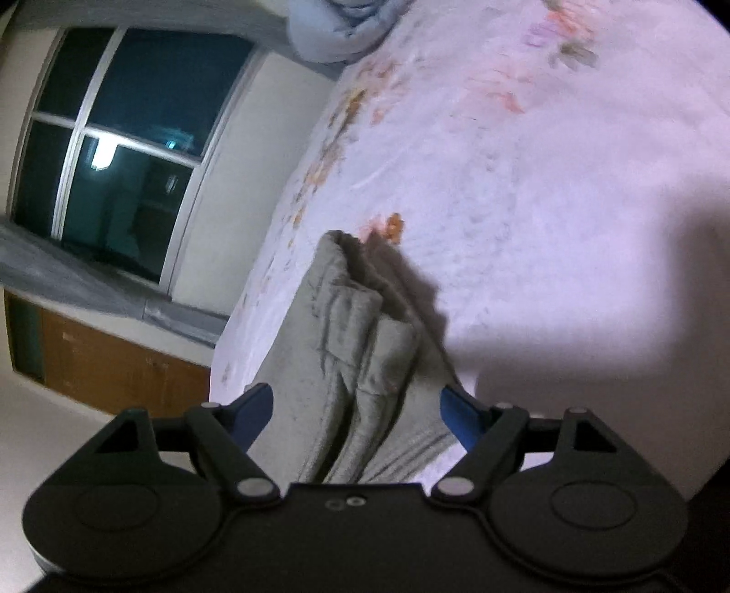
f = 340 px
- Now determine: the pants at pixel (365, 356) or the wooden cabinet at pixel (105, 365), which is farther from the camera?
- the wooden cabinet
- Find the distance between pixel (376, 393) and the camera.
- 175 mm
- distance from camera to pixel (550, 90)?
- 150 mm
- What's the 3D distance the wooden cabinet at pixel (105, 365) to the pants at pixel (365, 356)?
- 2536 mm
- Report the depth value at pixel (595, 369).
- 102 mm
- Under 400 mm from the camera, pixel (381, 53)? Return a boolean.
- false
- Pick the farther one: pixel (597, 357) or pixel (359, 186).
- pixel (359, 186)
